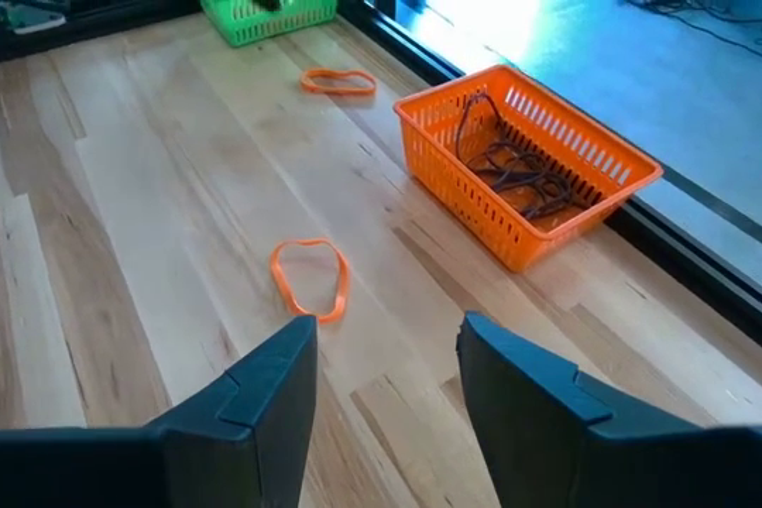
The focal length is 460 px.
jaw tips to the orange basket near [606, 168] forward along the tool axis: 22.7 cm.
